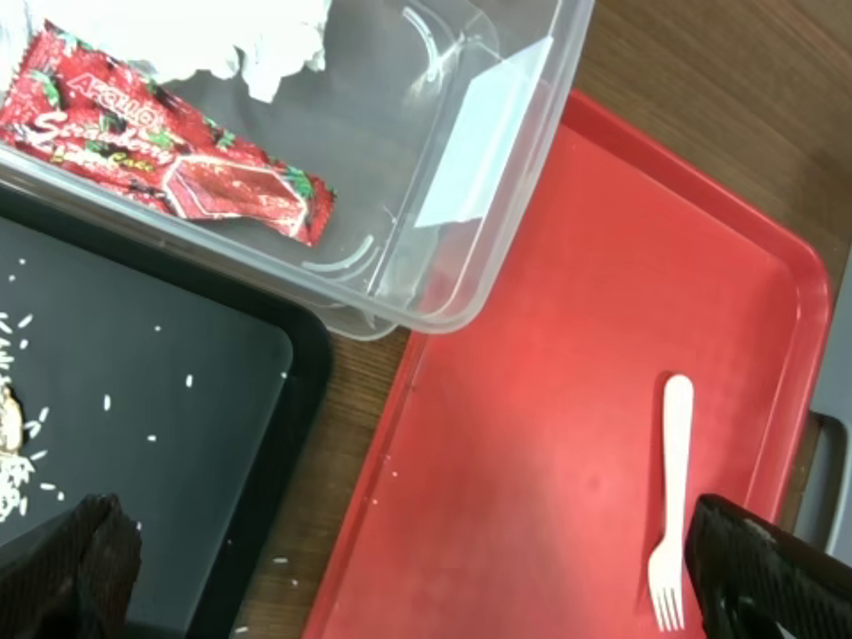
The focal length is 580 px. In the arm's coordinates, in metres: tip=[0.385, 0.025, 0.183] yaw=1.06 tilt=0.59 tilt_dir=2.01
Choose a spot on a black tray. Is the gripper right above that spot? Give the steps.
Black tray: at (102, 286)
Going straight down, the gripper lands at: (263, 396)
Error right in the image ≈ -0.069 m
Error up in the image ≈ 0.050 m
Image right, in the arm's axes = (cos(yaw), sin(yaw)) = (cos(1.06), sin(1.06)) = (0.489, 0.872)
Image up, in the arm's axes = (-sin(yaw), cos(yaw)) = (-0.872, 0.489)
Move = error right · image right + error up · image up = -0.069 · (0.489, 0.872) + 0.050 · (-0.872, 0.489) = (-0.077, -0.036) m
Goal = tip + move = (0.385, 0.025) + (-0.077, -0.036) = (0.308, -0.011) m
Distance to move = √((-0.077)² + (-0.036)²) = 0.085 m
Lined up (within 0.02 m)? 0.085 ≥ 0.02, so no
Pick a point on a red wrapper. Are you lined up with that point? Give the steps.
Red wrapper: at (86, 116)
Going straight down, the gripper lands at: (263, 396)
Error right in the image ≈ -0.075 m
Error up in the image ≈ 0.119 m
Image right, in the arm's axes = (cos(yaw), sin(yaw)) = (cos(1.06), sin(1.06)) = (0.489, 0.872)
Image up, in the arm's axes = (-sin(yaw), cos(yaw)) = (-0.872, 0.489)
Move = error right · image right + error up · image up = -0.075 · (0.489, 0.872) + 0.119 · (-0.872, 0.489) = (-0.140, -0.007) m
Goal = tip + move = (0.385, 0.025) + (-0.140, -0.007) = (0.245, 0.018) m
Distance to move = √((-0.140)² + (-0.007)²) = 0.140 m
Lined up (within 0.02 m)? 0.140 ≥ 0.02, so no
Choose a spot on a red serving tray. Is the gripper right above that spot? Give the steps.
Red serving tray: at (657, 284)
Going straight down, the gripper lands at: (263, 396)
Error right in the image ≈ 0.244 m
Error up in the image ≈ 0.062 m
Image right, in the arm's axes = (cos(yaw), sin(yaw)) = (cos(1.06), sin(1.06)) = (0.489, 0.872)
Image up, in the arm's axes = (-sin(yaw), cos(yaw)) = (-0.872, 0.489)
Move = error right · image right + error up · image up = 0.244 · (0.489, 0.872) + 0.062 · (-0.872, 0.489) = (0.065, 0.243) m
Goal = tip + move = (0.385, 0.025) + (0.065, 0.243) = (0.450, 0.268) m
Distance to move = √(0.065² + 0.243²) = 0.252 m
Lined up (within 0.02 m)? 0.252 ≥ 0.02, so no
